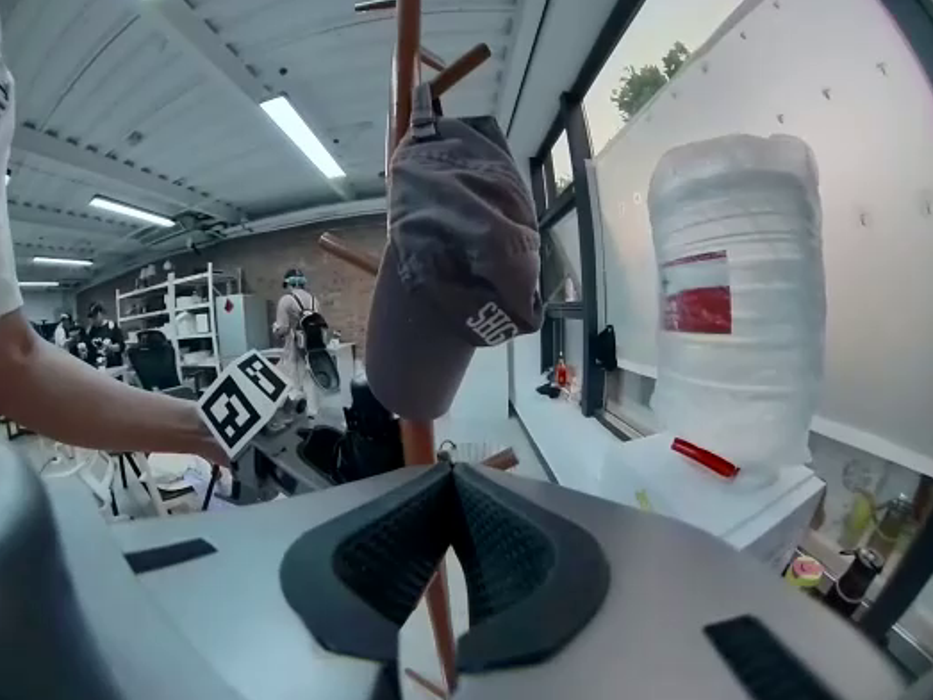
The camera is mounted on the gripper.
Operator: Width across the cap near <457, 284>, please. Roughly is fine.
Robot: 10 centimeters.
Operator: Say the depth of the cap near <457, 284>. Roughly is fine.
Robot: 17 centimeters.
